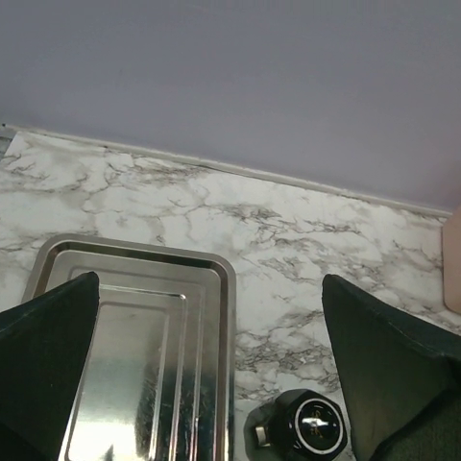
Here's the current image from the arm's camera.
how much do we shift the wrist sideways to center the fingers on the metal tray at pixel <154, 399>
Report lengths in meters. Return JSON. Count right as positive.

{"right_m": -0.076}

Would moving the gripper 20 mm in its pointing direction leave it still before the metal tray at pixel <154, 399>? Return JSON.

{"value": true}

